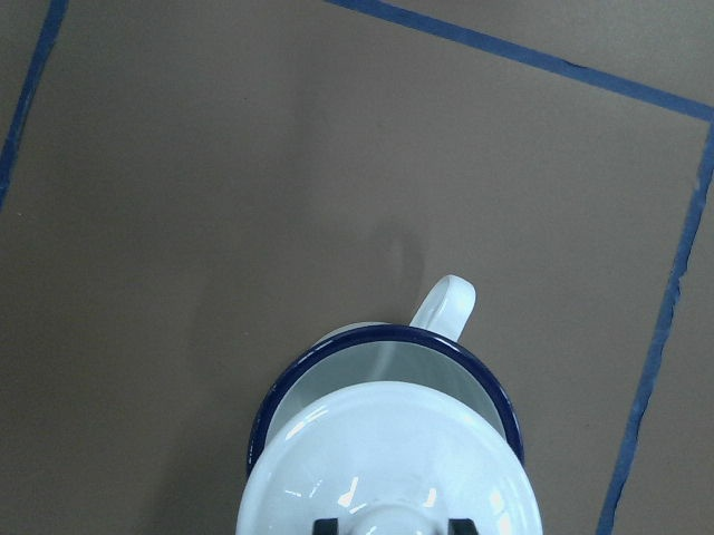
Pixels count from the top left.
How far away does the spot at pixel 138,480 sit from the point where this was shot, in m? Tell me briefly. The range from the camera to the spot at pixel 138,480 is 0.296 m.
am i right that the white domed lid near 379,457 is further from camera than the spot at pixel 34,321 no
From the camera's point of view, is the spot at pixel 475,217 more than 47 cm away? no
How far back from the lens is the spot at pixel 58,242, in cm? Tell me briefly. From where the picture was taken, the spot at pixel 58,242 is about 29.7 cm away.
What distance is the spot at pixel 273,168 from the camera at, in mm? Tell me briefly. The spot at pixel 273,168 is at a depth of 303 mm.
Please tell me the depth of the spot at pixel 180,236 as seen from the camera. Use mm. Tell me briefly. The spot at pixel 180,236 appears at a camera distance of 299 mm.
